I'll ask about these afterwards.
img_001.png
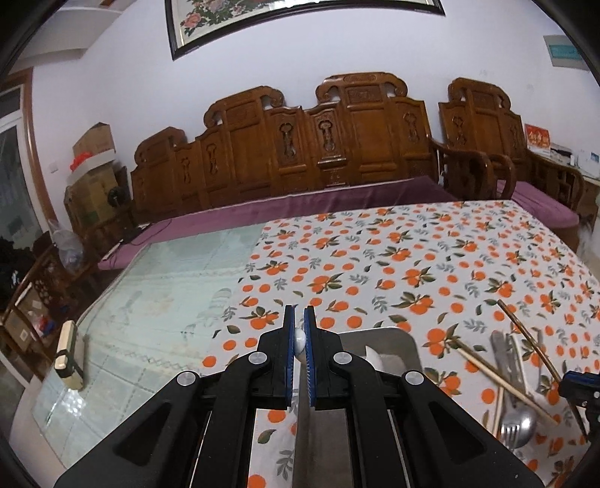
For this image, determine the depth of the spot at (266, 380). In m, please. 0.070 m
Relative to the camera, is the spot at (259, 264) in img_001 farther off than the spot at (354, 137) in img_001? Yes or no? no
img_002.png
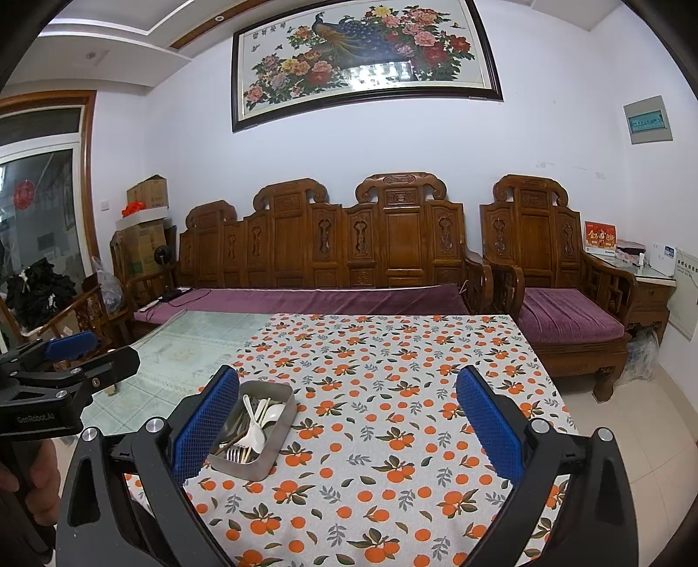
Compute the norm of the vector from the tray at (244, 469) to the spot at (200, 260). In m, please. 1.916 m
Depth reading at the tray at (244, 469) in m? 0.326 m
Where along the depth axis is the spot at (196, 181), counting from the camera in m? 1.778 m
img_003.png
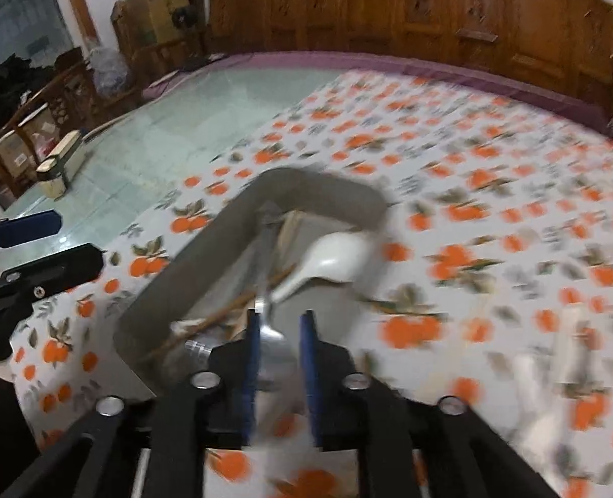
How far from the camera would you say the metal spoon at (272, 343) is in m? 0.216 m
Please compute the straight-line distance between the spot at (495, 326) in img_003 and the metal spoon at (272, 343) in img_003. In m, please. 0.167 m
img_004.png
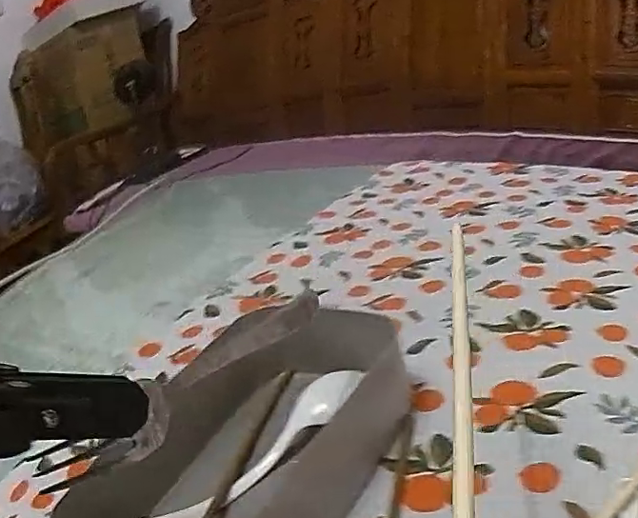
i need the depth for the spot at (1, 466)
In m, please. 0.429 m
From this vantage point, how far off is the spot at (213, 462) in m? 0.345 m
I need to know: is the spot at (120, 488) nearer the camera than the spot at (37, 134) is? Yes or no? yes
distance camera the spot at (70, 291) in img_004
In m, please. 0.753 m
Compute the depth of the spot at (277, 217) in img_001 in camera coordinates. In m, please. 0.999 m
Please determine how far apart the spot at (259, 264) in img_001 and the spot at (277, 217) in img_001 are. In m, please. 0.535 m
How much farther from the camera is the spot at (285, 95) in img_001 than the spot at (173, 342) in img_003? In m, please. 0.875 m
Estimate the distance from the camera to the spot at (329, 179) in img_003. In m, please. 0.258 m
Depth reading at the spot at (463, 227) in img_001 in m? 0.455 m
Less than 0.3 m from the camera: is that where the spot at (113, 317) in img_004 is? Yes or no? no
